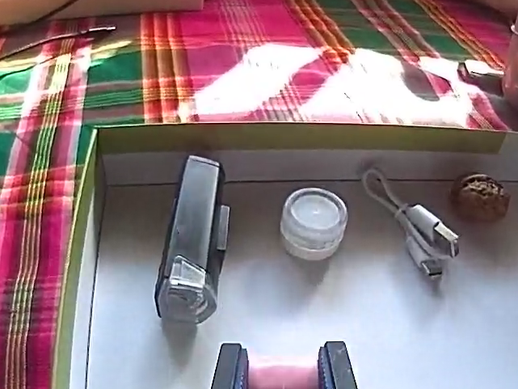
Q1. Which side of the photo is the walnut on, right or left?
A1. Right.

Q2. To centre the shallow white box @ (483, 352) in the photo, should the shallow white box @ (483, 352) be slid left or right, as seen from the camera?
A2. Left.

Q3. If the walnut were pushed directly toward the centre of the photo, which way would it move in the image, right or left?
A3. Left.

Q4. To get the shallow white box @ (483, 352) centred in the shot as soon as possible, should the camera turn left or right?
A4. Right.

